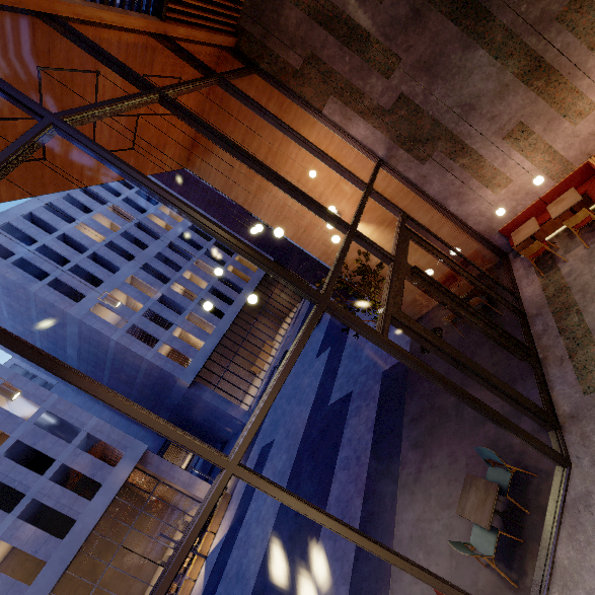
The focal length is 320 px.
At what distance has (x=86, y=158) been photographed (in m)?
7.87

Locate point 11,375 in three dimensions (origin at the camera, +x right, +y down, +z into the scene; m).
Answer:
(-18.77, 5.09, 22.12)

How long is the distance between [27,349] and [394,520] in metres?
8.41

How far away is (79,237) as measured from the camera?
2981 cm

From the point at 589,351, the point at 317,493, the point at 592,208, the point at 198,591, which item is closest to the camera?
the point at 589,351

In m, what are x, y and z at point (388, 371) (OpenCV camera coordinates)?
(3.47, 2.78, 12.28)

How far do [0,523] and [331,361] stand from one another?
1990 cm

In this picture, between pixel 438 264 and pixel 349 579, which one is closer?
pixel 349 579

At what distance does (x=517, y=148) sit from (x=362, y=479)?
999 centimetres

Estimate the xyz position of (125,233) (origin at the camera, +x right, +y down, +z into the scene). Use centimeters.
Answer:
(-1734, -650, 3306)

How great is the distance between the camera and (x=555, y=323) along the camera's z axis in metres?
6.51

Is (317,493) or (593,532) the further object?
(317,493)

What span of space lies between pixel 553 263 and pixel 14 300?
117 ft

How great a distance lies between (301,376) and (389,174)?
16308 millimetres

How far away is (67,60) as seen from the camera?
5998 mm

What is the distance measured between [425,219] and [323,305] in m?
6.47

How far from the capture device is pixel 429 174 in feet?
27.9

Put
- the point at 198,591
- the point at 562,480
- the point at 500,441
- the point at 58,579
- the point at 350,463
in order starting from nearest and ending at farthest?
the point at 562,480, the point at 500,441, the point at 350,463, the point at 198,591, the point at 58,579

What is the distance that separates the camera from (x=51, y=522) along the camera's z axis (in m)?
25.0

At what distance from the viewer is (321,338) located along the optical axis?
2346cm

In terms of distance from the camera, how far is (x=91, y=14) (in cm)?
546

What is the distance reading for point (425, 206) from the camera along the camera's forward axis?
357 inches
